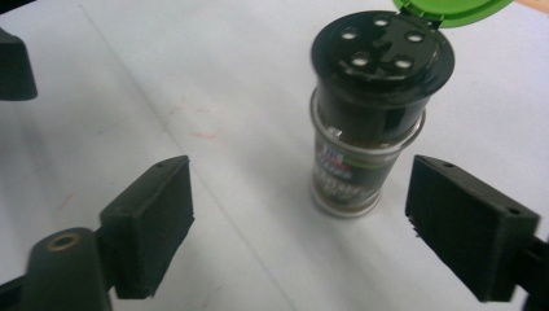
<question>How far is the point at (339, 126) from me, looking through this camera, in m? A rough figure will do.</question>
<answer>About 0.10 m.</answer>
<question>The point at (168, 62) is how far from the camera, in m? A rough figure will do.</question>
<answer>Estimated at 0.25 m.</answer>
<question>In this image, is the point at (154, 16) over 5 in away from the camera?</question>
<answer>Yes.</answer>
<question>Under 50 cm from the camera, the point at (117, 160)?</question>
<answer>Yes.</answer>
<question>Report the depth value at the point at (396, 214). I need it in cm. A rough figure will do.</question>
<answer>Depth: 16 cm.</answer>
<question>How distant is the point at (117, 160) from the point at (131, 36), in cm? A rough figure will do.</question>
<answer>Close to 14 cm.</answer>
